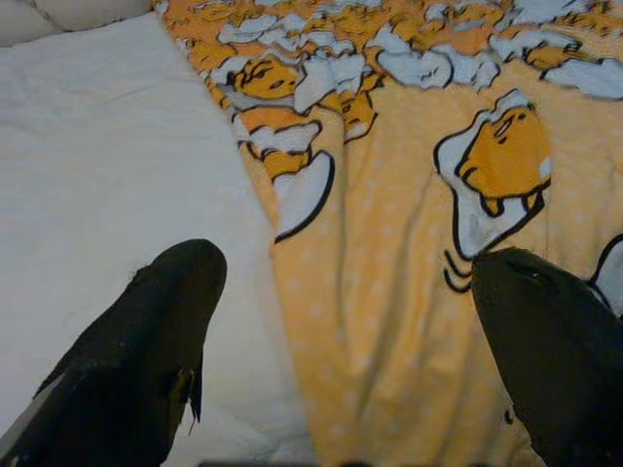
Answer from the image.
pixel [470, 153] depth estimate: 0.403 m.
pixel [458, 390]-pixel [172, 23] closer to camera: Pixel [458, 390].
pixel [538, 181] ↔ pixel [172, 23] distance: 0.889 m.
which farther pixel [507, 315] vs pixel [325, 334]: Pixel [325, 334].
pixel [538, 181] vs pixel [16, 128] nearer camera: Pixel [538, 181].
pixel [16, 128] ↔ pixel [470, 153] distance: 0.654 m.
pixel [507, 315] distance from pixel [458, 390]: 0.246 m.
